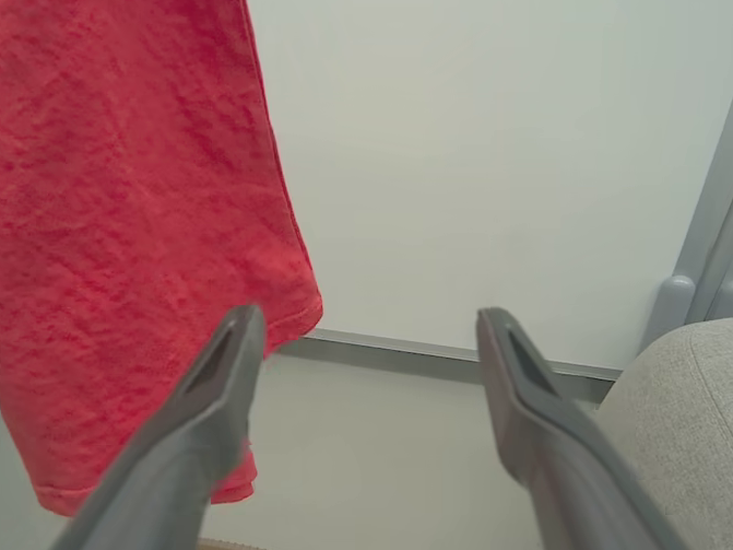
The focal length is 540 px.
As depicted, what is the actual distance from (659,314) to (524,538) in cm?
32.8

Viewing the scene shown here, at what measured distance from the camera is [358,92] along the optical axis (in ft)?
2.110

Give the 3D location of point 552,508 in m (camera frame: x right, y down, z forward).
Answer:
(0.025, 0.031, 0.072)

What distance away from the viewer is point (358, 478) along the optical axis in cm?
68.4

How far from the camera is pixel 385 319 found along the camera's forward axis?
31.29 inches

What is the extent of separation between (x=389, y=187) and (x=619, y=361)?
1.313 ft

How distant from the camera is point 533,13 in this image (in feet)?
1.869

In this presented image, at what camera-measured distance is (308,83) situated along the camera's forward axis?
0.649 meters

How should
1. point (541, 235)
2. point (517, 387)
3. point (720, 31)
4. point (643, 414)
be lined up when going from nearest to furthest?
point (517, 387) → point (643, 414) → point (720, 31) → point (541, 235)

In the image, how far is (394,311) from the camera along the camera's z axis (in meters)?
0.784

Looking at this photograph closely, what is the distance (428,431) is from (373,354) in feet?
0.608

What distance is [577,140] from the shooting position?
2.041 feet

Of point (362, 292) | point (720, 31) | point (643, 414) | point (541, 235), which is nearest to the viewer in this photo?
point (643, 414)

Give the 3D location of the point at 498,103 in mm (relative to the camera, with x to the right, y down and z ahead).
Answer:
(152, -197, 620)

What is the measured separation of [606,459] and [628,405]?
401mm

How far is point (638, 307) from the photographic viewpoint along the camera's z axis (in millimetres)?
705

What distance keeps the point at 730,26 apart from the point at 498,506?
58.2cm

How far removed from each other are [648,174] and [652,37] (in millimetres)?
149

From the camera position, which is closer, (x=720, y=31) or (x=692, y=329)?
(x=692, y=329)

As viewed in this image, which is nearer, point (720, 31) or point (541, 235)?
point (720, 31)

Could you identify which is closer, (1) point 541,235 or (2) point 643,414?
(2) point 643,414

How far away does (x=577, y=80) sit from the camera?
0.592 m

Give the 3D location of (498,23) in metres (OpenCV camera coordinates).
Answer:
(0.143, -0.271, 0.580)
